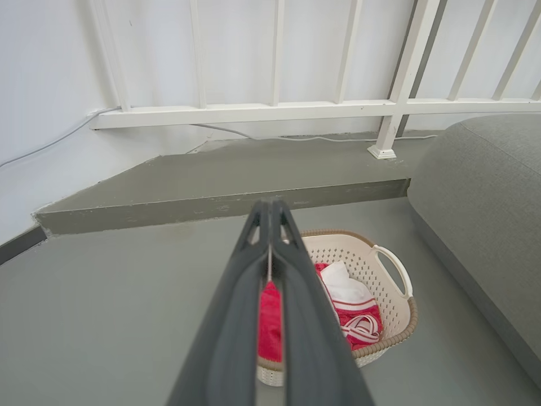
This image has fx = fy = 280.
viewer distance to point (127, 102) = 66.1 cm
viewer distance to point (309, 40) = 90.2 cm
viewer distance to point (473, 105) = 90.0 cm
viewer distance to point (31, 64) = 50.1 cm
